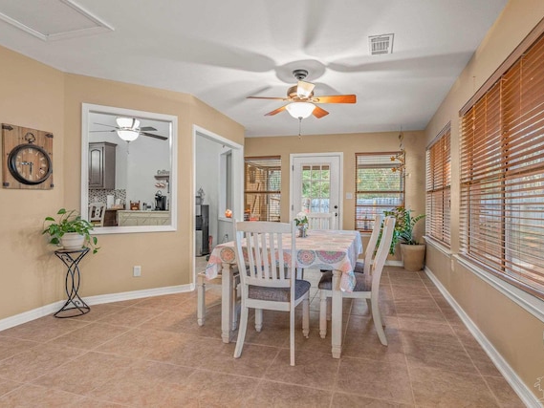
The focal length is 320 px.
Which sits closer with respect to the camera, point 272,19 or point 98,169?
point 272,19

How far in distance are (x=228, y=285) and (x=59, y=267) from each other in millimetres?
2026

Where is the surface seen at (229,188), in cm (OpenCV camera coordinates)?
(-84, -31, 652)

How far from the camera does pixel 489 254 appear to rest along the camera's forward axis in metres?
2.45

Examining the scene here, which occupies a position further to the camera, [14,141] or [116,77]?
[116,77]

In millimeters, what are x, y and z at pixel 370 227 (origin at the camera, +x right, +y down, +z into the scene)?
(1820, 440, 5898)

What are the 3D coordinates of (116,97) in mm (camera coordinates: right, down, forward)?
(-1722, -1176, 3633)

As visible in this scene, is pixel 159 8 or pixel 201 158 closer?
pixel 159 8

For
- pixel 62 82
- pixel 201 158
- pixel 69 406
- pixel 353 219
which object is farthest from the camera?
pixel 201 158

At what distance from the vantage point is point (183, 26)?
8.17 ft

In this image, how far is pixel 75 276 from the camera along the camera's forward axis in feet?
11.4

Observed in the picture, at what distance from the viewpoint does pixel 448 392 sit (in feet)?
6.17

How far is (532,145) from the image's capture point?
182cm

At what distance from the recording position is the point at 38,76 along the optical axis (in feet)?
10.4

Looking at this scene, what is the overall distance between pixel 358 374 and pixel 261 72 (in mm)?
2792

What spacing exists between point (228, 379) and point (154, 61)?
2815mm

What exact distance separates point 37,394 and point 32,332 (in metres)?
1.10

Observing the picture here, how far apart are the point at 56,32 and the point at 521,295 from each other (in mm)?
3805

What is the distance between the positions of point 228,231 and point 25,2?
4646mm

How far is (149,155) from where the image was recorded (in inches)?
265

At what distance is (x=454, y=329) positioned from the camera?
2.77m

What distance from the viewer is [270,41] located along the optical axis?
2650mm

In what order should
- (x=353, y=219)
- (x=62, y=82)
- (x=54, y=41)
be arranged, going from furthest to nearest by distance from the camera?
1. (x=353, y=219)
2. (x=62, y=82)
3. (x=54, y=41)
